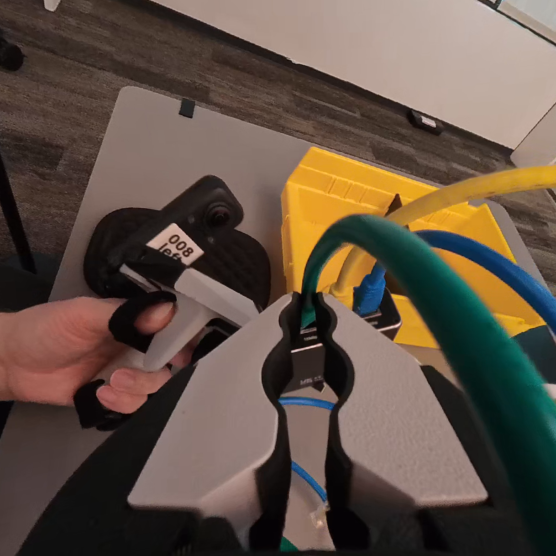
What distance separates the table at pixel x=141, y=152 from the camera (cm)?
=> About 52.3 cm from the camera.
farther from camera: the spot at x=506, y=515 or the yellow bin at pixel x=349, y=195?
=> The yellow bin at pixel x=349, y=195, it's more distant.
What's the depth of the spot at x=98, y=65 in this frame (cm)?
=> 195.8 cm from the camera.
